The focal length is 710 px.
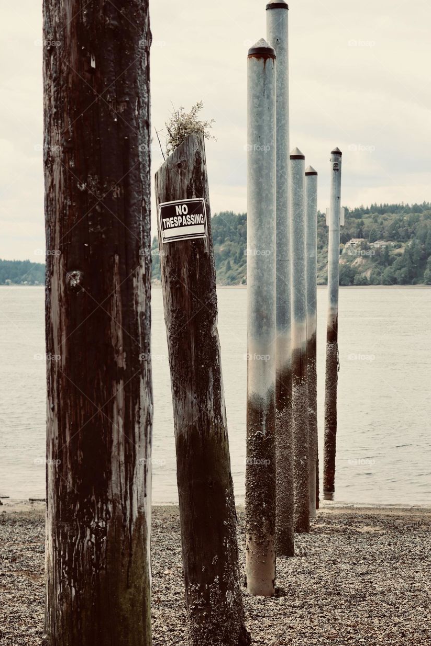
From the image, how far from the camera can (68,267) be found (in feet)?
8.66

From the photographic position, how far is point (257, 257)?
5.97 meters

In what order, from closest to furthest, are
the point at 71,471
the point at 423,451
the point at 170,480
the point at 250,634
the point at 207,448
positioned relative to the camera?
1. the point at 71,471
2. the point at 207,448
3. the point at 250,634
4. the point at 170,480
5. the point at 423,451

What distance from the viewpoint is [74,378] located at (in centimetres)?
262

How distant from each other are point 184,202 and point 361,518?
8345 mm

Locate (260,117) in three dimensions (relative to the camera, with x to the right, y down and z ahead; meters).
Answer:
(0.37, -1.70, 5.91)

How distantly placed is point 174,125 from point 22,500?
1187cm

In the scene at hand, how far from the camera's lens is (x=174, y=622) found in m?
5.31

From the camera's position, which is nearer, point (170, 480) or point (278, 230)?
point (278, 230)

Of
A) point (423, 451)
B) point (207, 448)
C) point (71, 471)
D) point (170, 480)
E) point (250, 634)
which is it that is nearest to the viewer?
point (71, 471)

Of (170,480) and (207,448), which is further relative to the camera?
(170,480)

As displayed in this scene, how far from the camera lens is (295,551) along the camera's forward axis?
7801mm

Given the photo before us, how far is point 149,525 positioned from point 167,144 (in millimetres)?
2548

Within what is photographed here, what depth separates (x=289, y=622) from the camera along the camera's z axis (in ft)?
17.8

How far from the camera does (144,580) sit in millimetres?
2782

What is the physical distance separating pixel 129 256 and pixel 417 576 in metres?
5.64

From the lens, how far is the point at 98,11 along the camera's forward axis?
8.60 feet

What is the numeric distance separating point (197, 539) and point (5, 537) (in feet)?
17.8

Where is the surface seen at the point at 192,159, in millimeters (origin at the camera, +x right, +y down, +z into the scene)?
(-138, -986, 4298)

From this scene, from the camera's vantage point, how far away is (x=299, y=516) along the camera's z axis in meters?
9.03

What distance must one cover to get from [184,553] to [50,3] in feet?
10.5

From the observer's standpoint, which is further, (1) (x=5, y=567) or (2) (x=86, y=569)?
(1) (x=5, y=567)

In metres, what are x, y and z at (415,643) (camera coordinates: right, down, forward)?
(1.42, 2.29, 5.08)
